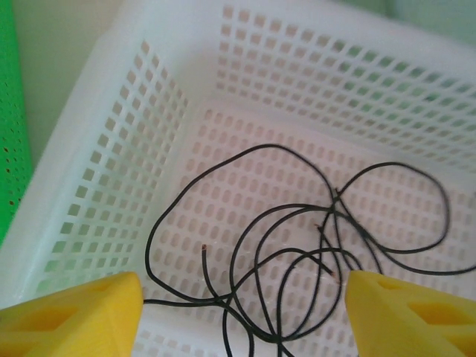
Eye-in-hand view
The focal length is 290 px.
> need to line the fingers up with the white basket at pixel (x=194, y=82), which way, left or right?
left
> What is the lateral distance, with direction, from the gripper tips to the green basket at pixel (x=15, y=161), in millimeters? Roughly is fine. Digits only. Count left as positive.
181
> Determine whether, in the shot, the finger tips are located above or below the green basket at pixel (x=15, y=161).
below
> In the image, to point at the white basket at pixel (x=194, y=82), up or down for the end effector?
up
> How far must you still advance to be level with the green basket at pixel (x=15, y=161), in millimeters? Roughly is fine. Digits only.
145
